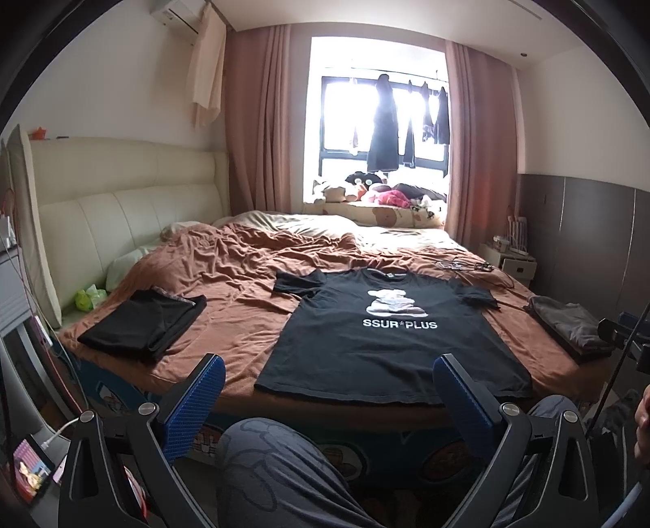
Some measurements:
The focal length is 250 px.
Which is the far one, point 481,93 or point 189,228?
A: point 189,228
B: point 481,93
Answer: B
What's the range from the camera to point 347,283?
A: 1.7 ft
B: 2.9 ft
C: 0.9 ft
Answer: B
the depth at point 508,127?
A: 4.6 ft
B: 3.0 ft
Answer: A
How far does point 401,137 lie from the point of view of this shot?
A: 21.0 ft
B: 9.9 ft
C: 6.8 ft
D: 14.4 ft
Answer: C
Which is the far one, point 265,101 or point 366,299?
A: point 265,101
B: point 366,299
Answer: A
